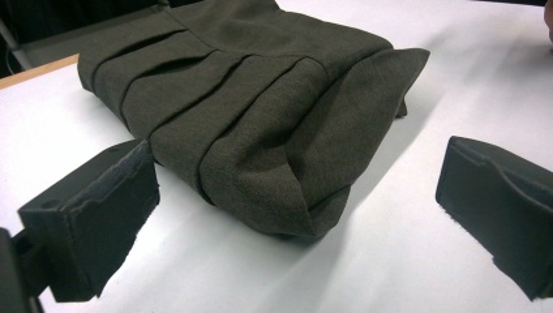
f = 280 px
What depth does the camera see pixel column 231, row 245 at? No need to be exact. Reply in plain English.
The depth of pixel column 231, row 245 is 15cm.
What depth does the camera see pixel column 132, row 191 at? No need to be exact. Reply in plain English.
The depth of pixel column 132, row 191 is 7cm.
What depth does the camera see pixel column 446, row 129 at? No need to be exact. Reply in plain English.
The depth of pixel column 446, row 129 is 21cm.
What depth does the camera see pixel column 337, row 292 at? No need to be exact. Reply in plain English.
The depth of pixel column 337, row 292 is 13cm.
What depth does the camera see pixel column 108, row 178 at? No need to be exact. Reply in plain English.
The depth of pixel column 108, row 178 is 7cm.
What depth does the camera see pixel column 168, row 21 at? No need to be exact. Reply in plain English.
The depth of pixel column 168, row 21 is 27cm.
